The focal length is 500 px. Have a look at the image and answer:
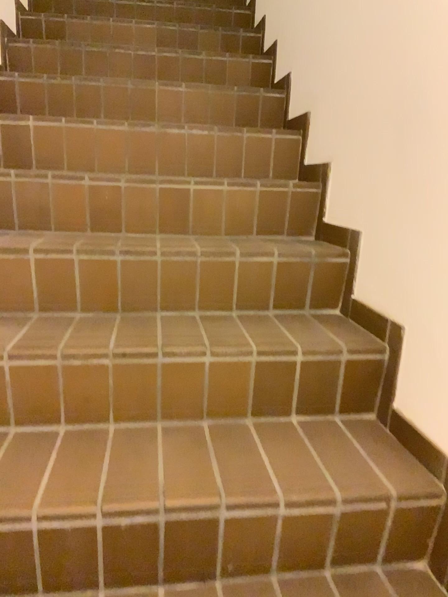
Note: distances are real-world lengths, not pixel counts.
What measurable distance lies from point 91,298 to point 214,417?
46 cm

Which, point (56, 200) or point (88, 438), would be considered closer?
point (88, 438)

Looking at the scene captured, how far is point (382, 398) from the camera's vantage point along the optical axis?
1.17 meters

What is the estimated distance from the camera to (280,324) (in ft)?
4.39

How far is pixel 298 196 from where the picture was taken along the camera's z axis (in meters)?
1.60

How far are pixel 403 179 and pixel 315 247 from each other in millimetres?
366

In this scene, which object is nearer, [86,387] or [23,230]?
[86,387]

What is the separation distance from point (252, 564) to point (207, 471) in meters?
0.18

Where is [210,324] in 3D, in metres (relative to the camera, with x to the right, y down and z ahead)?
(-0.03, 0.08, 1.31)

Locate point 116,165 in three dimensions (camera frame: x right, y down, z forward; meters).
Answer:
(-0.37, -0.44, 1.72)

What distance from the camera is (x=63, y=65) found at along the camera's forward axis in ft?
6.88

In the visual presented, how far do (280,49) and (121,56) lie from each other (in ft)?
2.33

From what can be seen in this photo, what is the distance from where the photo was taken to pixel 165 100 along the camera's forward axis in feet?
6.67

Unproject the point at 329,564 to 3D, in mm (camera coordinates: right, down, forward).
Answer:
(198, 510, 932)

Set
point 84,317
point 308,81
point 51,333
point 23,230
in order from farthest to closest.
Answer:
point 308,81
point 23,230
point 84,317
point 51,333

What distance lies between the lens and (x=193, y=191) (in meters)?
1.55

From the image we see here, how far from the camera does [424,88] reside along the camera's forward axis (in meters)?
1.03

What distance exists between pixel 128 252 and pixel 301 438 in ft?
2.09

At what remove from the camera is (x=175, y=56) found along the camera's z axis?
233 centimetres

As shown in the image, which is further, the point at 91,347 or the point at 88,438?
the point at 91,347

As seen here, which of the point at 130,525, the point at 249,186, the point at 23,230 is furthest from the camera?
the point at 249,186

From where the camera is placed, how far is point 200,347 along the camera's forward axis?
3.76 ft

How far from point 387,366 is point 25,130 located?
1.45 m
